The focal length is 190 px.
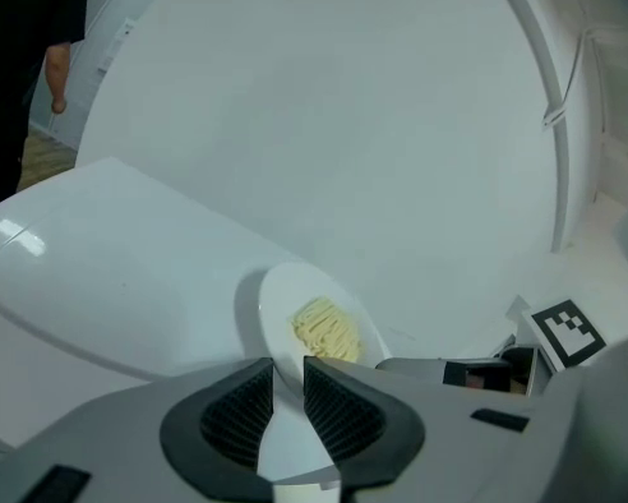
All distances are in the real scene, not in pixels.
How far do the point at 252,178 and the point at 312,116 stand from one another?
16.7cm

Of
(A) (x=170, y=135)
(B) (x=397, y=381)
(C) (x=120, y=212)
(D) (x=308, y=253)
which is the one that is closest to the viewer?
(B) (x=397, y=381)

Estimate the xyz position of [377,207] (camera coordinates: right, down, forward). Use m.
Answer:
(0.155, -0.108, 0.463)

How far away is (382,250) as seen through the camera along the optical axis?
534 mm

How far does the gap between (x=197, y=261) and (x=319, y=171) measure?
0.31m

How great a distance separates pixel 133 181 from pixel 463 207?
30.74 inches

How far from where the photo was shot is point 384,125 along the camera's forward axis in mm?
368

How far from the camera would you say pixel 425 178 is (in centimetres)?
45.2

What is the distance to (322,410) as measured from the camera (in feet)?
0.27

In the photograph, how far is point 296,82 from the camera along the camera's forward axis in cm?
29.2

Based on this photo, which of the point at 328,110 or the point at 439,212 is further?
the point at 439,212

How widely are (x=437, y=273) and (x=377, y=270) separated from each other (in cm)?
26.4

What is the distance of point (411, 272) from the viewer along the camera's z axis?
1.954 feet

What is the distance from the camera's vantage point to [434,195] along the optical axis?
0.48 metres

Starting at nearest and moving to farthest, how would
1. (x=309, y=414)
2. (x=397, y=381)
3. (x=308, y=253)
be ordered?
(x=397, y=381), (x=309, y=414), (x=308, y=253)

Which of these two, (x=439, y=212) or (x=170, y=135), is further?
(x=439, y=212)

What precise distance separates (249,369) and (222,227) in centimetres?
21.6

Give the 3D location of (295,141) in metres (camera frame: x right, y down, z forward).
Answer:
(-0.032, -0.215, 0.347)

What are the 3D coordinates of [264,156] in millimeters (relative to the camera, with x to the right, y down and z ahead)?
(-92, -186, 346)

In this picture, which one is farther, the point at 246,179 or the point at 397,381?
the point at 246,179

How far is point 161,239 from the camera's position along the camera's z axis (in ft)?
0.50

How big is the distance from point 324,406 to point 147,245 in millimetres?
184

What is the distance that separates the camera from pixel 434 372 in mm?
122
